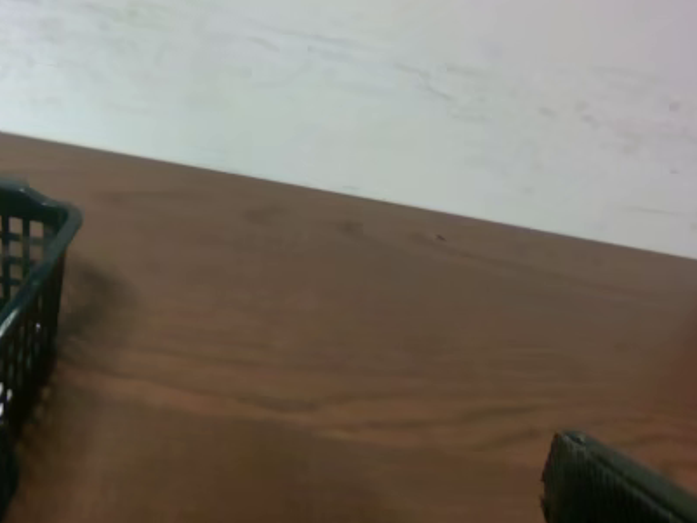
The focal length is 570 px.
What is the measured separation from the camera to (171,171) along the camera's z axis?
1.864 feet

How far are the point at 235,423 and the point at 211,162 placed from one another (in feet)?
1.126

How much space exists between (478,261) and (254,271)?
0.759 ft

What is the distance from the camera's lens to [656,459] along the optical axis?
38.0 cm

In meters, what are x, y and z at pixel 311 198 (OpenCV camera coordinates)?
(-0.040, -0.066, 0.596)

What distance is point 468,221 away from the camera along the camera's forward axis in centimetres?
63.9

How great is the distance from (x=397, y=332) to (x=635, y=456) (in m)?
0.166

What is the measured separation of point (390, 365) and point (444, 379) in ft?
0.123

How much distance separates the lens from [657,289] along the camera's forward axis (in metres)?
0.609

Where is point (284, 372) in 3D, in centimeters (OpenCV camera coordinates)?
(-4.2, 7.1, 35.7)

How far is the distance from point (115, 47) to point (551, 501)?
1.776 feet

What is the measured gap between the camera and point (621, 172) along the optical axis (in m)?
0.638

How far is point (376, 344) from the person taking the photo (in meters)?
0.406

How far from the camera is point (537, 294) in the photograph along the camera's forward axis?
53.3cm

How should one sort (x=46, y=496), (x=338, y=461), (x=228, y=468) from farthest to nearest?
(x=338, y=461) → (x=228, y=468) → (x=46, y=496)

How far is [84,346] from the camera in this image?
327 mm

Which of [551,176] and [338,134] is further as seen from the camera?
[551,176]

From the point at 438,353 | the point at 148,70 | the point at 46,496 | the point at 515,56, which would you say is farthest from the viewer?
the point at 515,56

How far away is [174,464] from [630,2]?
55.3 centimetres

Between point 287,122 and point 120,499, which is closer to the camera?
point 120,499

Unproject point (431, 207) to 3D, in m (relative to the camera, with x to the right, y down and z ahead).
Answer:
(0.089, -0.060, 0.640)

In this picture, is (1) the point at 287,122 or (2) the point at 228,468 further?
(1) the point at 287,122

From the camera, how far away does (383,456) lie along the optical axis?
320 mm
